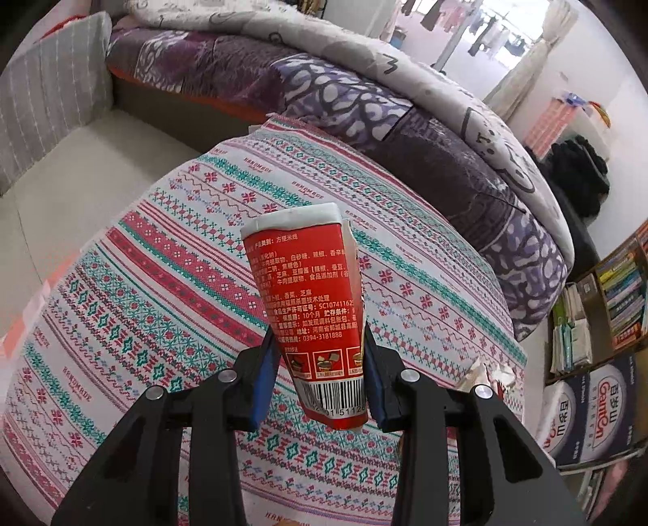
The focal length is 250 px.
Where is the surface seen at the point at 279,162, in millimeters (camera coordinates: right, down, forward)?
(-51, -136, 298)

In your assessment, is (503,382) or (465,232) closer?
(503,382)

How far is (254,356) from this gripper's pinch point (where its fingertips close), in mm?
48

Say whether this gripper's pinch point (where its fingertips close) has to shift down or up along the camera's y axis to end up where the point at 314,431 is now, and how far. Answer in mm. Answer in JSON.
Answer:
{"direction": "down", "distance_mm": 99}

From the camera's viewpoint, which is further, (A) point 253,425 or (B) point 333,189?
(B) point 333,189

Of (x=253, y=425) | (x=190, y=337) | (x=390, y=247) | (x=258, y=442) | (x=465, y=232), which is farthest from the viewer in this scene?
(x=465, y=232)

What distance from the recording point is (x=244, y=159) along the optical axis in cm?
28.1

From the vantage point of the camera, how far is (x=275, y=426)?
0.544ft

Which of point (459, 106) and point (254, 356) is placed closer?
point (254, 356)

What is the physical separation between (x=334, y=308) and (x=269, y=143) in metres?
0.304

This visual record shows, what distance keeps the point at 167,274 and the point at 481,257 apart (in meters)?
0.451

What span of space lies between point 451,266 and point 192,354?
0.324m

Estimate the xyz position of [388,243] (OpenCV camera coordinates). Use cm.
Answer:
(7.9, -2.9, 27.8)

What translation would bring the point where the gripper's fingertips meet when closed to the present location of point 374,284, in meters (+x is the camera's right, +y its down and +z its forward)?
(0.057, -0.018, 0.123)

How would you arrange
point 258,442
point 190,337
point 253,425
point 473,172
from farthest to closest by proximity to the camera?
point 473,172, point 190,337, point 258,442, point 253,425

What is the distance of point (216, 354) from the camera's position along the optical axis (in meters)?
0.179

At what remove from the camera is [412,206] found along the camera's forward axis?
347 millimetres

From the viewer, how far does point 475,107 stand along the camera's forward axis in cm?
36.8

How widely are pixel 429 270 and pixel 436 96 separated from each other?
350 millimetres

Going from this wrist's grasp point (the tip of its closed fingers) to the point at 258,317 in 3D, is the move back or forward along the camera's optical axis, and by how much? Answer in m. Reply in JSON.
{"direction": "forward", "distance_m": 0.074}

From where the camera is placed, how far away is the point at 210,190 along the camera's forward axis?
9.81 inches

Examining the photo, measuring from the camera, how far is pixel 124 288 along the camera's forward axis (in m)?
0.172

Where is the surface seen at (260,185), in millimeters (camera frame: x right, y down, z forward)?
(-67, -95, 268)

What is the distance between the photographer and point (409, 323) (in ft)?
0.808

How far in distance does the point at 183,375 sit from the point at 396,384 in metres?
0.163

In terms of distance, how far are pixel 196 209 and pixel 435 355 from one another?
0.298 metres

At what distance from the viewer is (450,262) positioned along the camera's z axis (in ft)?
1.028
